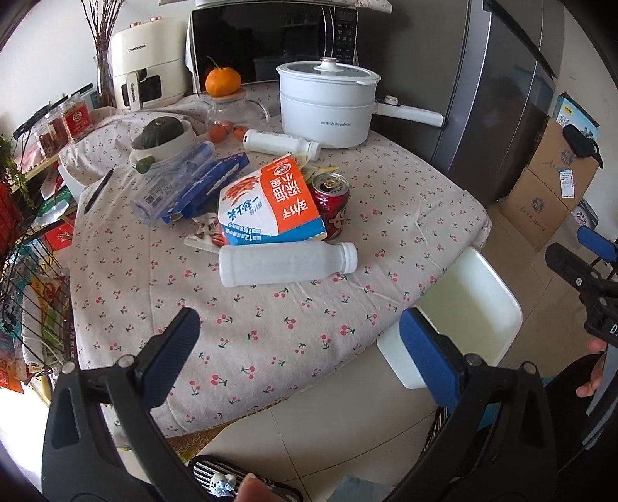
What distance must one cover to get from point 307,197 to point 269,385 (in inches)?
8.84

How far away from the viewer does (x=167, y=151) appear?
0.409m

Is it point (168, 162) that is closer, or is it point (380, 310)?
point (380, 310)

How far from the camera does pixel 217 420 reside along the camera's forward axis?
197 millimetres

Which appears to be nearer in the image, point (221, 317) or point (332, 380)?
point (221, 317)

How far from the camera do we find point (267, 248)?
0.897ft

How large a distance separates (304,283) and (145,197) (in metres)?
0.280

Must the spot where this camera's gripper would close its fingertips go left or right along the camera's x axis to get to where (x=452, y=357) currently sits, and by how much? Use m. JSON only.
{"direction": "right", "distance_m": 0.056}

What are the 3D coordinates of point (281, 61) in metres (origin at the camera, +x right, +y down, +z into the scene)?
(-0.046, -0.480, 0.493)

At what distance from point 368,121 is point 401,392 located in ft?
2.141

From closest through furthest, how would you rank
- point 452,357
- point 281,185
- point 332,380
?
1. point 452,357
2. point 281,185
3. point 332,380

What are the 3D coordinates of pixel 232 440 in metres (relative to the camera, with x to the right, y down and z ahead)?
(-0.149, 0.441, 0.378)

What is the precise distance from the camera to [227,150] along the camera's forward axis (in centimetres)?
51.4

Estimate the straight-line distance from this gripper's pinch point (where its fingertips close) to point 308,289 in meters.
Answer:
0.165

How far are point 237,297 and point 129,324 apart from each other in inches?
5.99

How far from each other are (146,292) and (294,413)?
15.98 inches

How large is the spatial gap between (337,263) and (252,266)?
98 millimetres

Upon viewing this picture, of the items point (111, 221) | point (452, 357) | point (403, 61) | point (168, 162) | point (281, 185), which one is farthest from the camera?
point (403, 61)

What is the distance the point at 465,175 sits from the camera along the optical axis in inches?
24.18

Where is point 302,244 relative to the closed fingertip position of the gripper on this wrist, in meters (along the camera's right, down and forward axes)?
(0.004, -0.033, 0.150)

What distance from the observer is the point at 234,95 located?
17.52 inches

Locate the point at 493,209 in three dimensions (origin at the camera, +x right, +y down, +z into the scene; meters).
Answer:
(0.992, -0.170, 0.899)

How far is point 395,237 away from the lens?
35.0cm

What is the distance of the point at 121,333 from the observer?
0.223 metres

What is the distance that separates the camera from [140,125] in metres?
0.489

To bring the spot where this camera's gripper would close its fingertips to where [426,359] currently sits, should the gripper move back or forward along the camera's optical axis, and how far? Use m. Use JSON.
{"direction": "back", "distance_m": 0.052}

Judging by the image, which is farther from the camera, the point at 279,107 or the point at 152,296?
the point at 279,107
